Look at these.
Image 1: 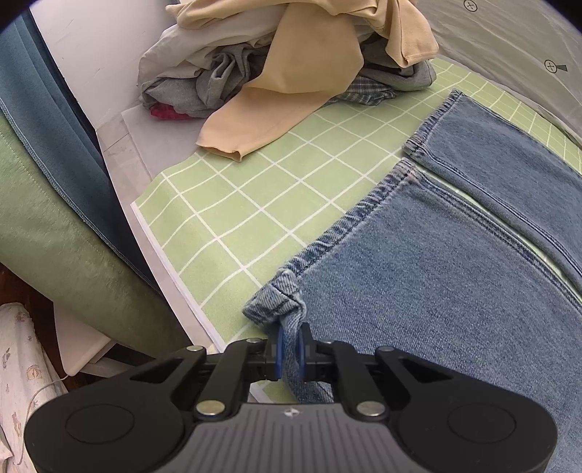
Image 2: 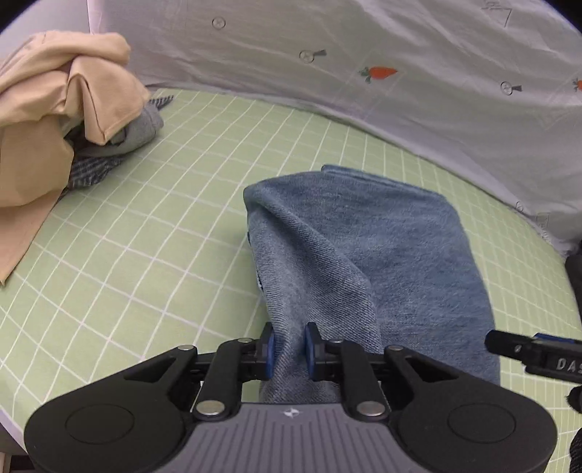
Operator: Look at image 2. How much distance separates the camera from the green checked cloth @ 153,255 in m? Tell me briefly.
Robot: 0.264 metres or so.
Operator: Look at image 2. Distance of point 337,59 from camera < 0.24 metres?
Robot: no
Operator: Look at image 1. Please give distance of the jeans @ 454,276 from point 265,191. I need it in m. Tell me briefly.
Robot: About 0.185 metres.
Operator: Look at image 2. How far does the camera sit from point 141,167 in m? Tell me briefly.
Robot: Somewhere near 0.331 metres.
